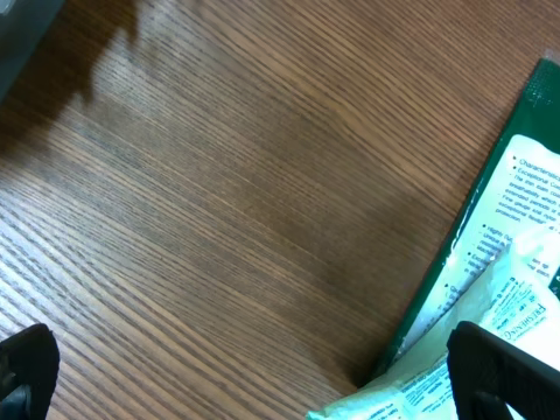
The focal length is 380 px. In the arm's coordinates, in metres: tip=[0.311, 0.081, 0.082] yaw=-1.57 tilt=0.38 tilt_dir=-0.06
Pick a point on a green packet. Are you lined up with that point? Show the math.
Green packet: at (551, 175)
Going straight down, the gripper lands at: (249, 264)
Offset right in the image: about 0.141 m
Offset up in the image: about 0.046 m
Image right, in the arm's axes = (cos(yaw), sin(yaw)) = (cos(-1.57), sin(-1.57)) = (0.001, -1.000)
Image up, in the arm's axes = (-sin(yaw), cos(yaw)) = (1.000, 0.001)
Move = offset right * image right + offset up * image up = 0.141 * (0.001, -1.000) + 0.046 * (1.000, 0.001) = (0.046, -0.141) m
New position = tip + move = (0.311, 0.081) + (0.046, -0.141) = (0.357, -0.060) m
Distance to move = sqrt(0.046^2 + (-0.141)^2) = 0.148 m
Lined up (within 0.02 m)? 0.148 >= 0.02, so no
